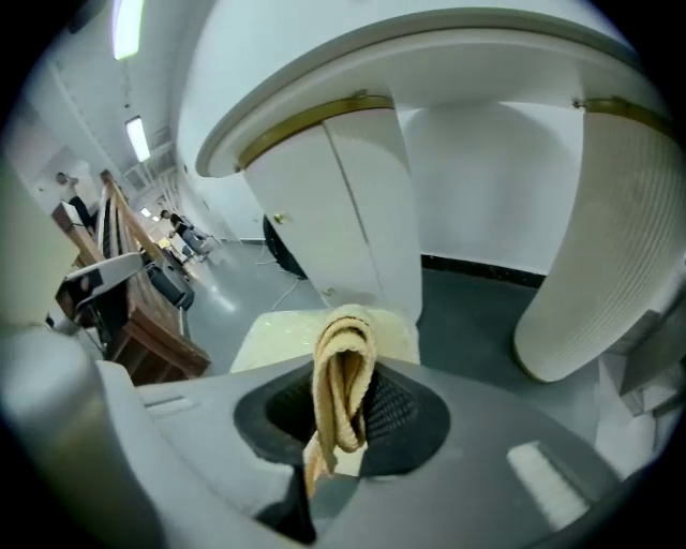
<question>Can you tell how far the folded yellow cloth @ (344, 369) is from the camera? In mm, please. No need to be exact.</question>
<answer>92 mm</answer>
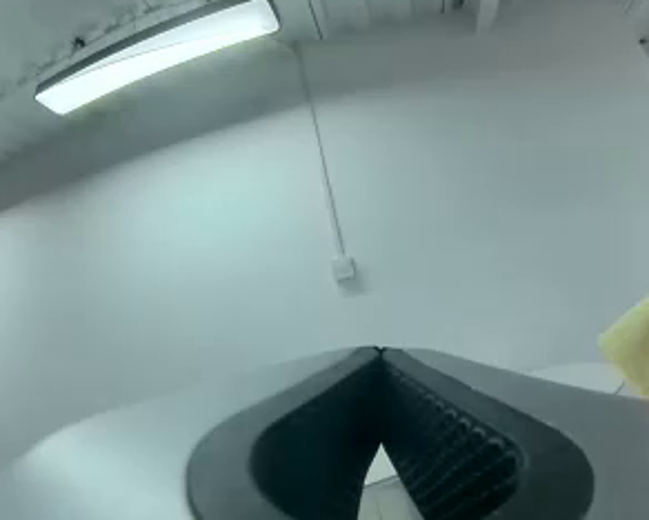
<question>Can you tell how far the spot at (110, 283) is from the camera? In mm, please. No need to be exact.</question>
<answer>1706 mm</answer>
